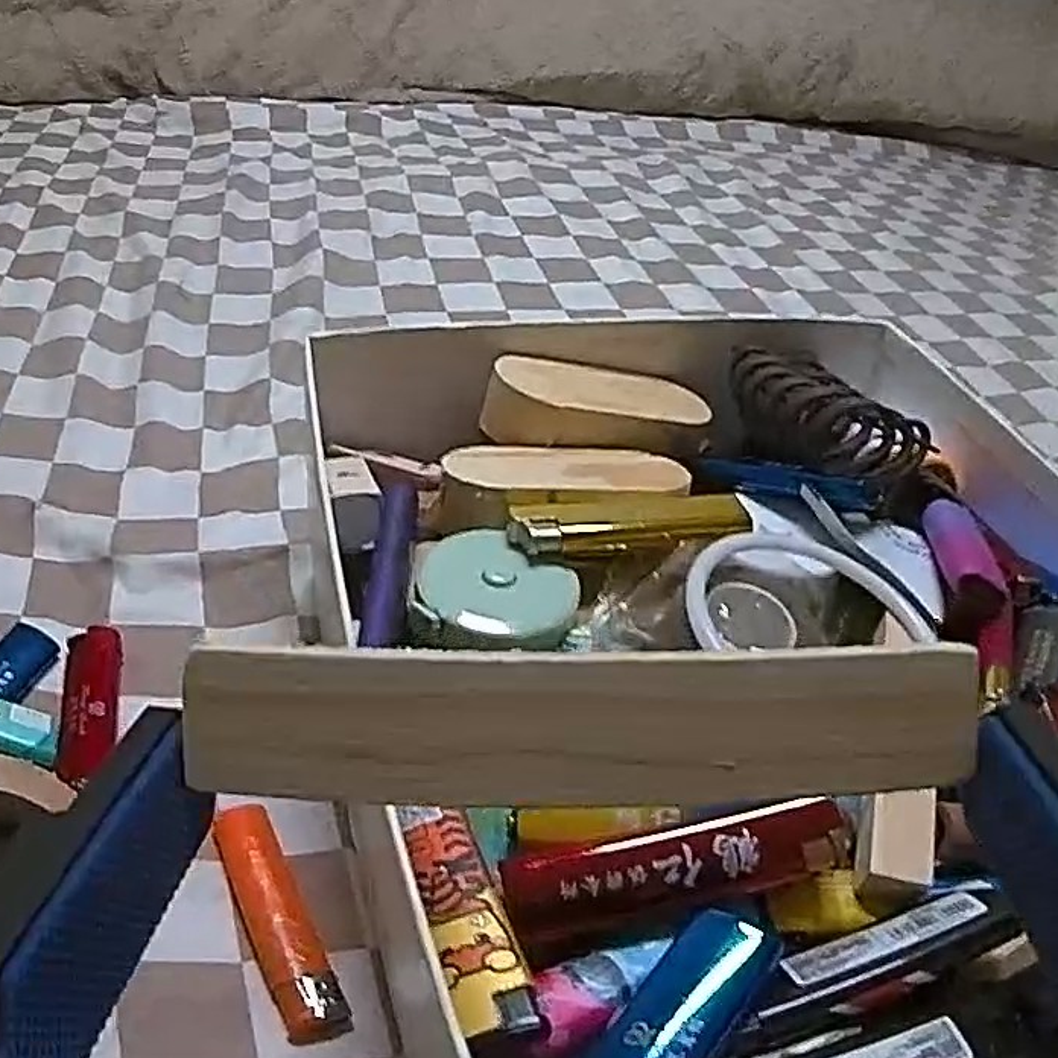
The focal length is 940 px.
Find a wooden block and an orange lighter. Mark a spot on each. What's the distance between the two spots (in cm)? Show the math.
Wooden block: at (541, 403), depth ~ 33.3 cm
Orange lighter: at (288, 944), depth ~ 23.7 cm
Gap in the image plane ~ 17.6 cm
Depth gap = 33.3 - 23.7 = 9.6 cm
Total distance = sqrt(gap in the image plane**2 + depth gap**2) = sqrt(17.6**2 + 9.6**2) = 20.0 cm
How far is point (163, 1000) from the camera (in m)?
0.218
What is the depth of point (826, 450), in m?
0.332
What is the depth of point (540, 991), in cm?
18.2
